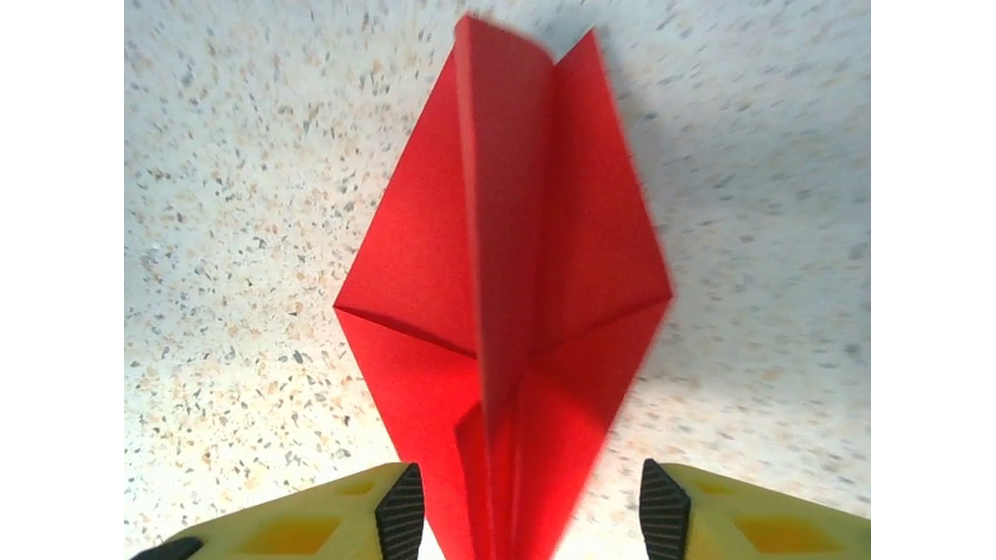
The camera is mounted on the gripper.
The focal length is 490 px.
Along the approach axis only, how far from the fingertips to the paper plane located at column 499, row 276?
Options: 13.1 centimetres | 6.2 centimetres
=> 6.2 centimetres
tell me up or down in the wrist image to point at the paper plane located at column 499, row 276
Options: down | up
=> up
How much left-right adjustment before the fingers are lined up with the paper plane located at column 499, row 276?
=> Left 0.9 centimetres
